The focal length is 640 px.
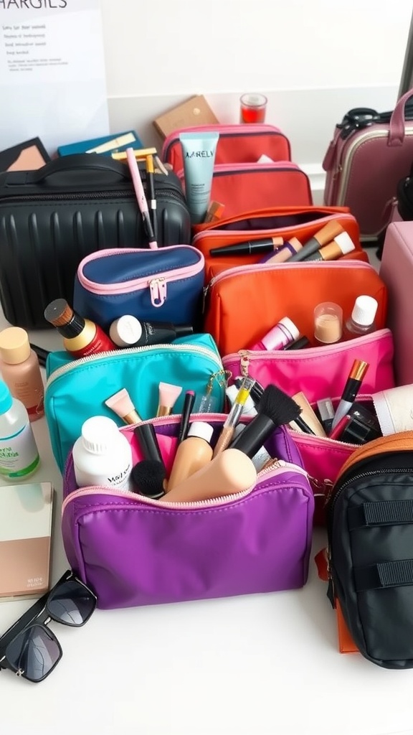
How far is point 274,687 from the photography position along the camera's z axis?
0.53m

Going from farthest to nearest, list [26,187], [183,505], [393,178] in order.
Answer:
[393,178] → [26,187] → [183,505]

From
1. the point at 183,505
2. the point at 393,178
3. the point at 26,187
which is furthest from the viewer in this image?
the point at 393,178

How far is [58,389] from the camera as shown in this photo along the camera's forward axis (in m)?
0.60

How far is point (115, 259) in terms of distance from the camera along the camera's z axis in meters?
0.66

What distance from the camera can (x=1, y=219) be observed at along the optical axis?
67 cm

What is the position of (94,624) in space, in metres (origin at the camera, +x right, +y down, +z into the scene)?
(-0.10, 0.23, 0.56)

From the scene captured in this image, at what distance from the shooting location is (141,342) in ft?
2.13

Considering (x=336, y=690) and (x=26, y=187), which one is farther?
(x=26, y=187)

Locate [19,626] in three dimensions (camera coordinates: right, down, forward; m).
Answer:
(-0.16, 0.22, 0.54)

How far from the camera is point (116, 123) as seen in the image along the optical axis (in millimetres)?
932

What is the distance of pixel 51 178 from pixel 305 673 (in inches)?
21.7

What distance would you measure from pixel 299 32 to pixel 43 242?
48 cm

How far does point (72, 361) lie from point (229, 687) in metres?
0.33

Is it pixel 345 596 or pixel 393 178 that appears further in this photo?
pixel 393 178

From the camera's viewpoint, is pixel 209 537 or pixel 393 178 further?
pixel 393 178

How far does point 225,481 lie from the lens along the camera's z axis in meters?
0.50

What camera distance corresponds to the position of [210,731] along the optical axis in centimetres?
51

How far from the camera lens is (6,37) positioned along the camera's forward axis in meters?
0.76

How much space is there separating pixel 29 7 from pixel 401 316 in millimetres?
564

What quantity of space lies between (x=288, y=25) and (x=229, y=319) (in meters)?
0.46

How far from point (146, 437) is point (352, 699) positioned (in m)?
0.28

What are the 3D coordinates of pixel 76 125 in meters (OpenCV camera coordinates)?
(-0.18, -0.33, 0.86)
